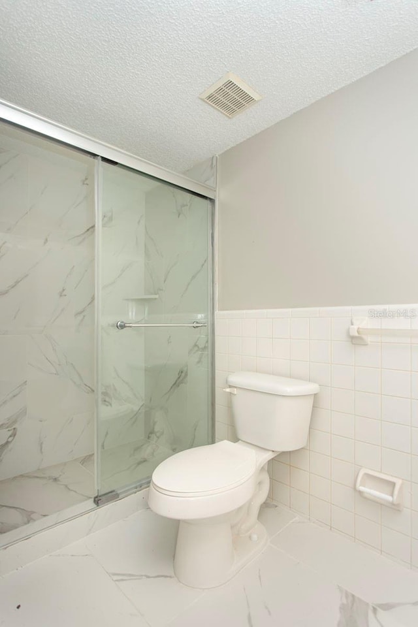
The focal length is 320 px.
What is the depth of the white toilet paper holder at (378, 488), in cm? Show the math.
Endpoints: (355, 480), (402, 496)
True size ~ 19.9 cm
Apparent size = sqrt((402 - 355)**2 + (496 - 480)**2) = 50 px
Depth = focal length * true size / apparent size = 320 * 19.9 / 50 = 127.4 cm
